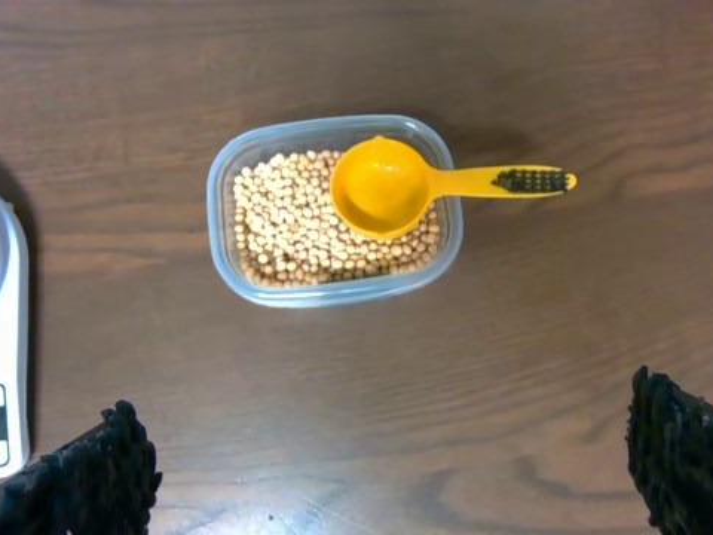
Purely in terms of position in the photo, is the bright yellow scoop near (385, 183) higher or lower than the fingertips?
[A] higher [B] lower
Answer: [A] higher
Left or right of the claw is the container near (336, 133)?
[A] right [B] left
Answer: [B] left
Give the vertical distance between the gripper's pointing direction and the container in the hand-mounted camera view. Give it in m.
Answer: up: 0.018 m
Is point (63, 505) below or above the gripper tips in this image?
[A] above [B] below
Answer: [B] below
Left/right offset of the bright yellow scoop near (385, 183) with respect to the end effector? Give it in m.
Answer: right: 0.007 m
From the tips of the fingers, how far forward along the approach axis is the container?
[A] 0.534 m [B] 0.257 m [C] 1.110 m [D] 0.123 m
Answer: [B] 0.257 m
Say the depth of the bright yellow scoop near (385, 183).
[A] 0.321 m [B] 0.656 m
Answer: [A] 0.321 m
